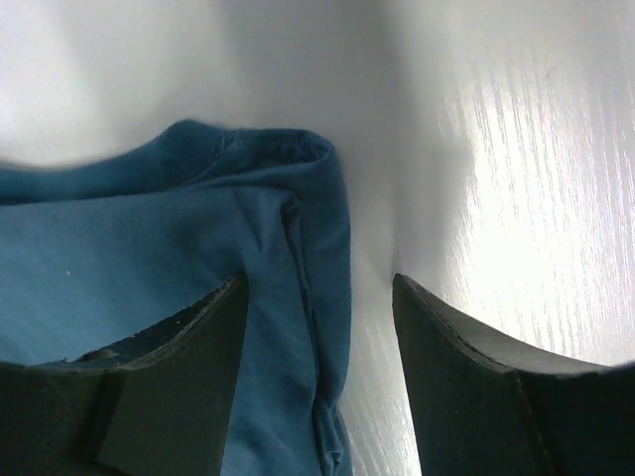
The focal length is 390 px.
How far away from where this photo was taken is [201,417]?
0.305ft

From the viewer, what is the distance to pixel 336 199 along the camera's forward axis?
0.467 ft

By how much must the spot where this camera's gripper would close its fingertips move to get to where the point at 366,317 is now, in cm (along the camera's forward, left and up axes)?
(0.8, -1.9, -1.4)

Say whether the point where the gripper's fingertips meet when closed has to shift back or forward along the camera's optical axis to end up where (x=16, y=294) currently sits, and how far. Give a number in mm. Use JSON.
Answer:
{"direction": "forward", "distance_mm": 26}

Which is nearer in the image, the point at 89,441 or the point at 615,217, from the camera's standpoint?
the point at 89,441

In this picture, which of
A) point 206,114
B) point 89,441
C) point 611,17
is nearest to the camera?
point 89,441

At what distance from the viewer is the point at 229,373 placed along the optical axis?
120mm

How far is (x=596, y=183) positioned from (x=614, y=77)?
0.032 meters

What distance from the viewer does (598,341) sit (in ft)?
0.460

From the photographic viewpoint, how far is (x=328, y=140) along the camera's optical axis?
138 mm

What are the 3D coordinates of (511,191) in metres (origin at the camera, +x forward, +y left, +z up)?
(0.131, -0.064, 0.017)

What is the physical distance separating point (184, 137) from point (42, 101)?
65 millimetres

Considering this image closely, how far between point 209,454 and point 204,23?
136 millimetres

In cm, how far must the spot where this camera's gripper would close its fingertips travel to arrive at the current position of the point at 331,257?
1.2

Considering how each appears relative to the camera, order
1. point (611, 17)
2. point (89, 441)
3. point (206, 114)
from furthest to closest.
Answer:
point (206, 114)
point (611, 17)
point (89, 441)

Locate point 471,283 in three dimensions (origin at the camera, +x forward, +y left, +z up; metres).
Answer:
(0.143, -0.055, -0.016)

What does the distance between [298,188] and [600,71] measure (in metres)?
0.101

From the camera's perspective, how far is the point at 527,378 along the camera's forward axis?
2.05 inches

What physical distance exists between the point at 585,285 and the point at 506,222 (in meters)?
0.036

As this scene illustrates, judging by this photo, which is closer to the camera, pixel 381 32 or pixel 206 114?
pixel 381 32

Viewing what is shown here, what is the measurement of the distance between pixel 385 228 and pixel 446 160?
3.2cm

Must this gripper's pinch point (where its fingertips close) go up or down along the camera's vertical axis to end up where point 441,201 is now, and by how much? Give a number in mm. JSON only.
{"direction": "up", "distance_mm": 31}

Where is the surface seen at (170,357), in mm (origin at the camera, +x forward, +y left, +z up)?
(75, 30, -23)

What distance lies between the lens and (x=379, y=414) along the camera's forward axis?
6.76 inches

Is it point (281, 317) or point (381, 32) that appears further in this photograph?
point (281, 317)

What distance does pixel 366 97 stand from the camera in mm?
131

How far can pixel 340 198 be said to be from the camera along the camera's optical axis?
0.142 m
